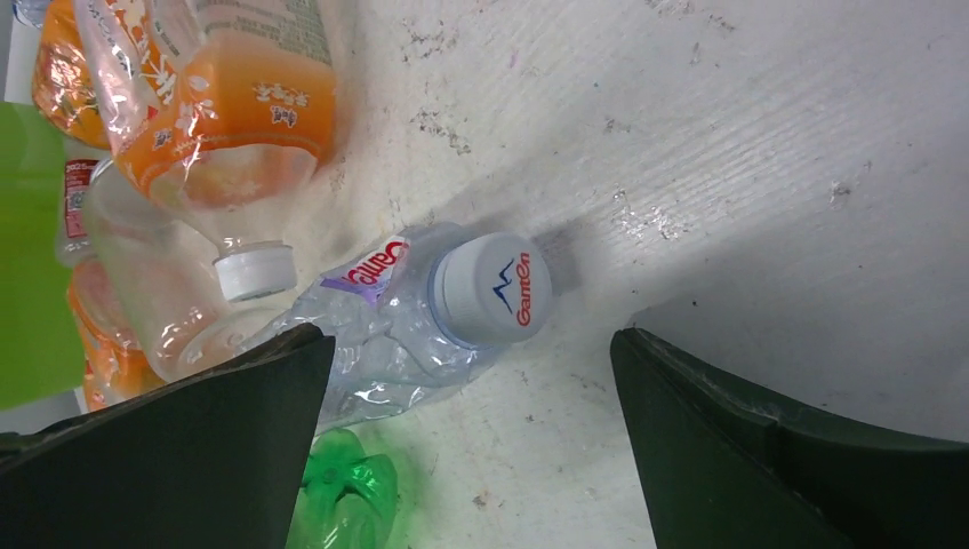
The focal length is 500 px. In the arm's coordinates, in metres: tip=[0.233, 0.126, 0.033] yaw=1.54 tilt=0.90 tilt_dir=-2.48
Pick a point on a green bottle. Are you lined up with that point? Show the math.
Green bottle: at (344, 514)
Spot straight below the gripper: (470, 334)
Gap right in the picture ≈ -0.062 m
Gap up in the picture ≈ -0.091 m
Picture right, in the arm's axes = (cos(yaw), sin(yaw)) = (cos(1.54), sin(1.54)) = (0.031, 1.000)
Picture up, in the arm's axes = (-sin(yaw), cos(yaw)) = (-1.000, 0.031)
Move = gap right × picture right + gap up × picture up = -0.062 × (0.031, 1.000) + (-0.091) × (-1.000, 0.031) = (0.089, -0.065) m
Goal = tip + move = (0.233, 0.126) + (0.089, -0.065) = (0.322, 0.061) m
Distance to move = √(0.089² + (-0.065)²) = 0.110 m
Lined up (within 0.02 m)? 0.110 ≥ 0.02, so no
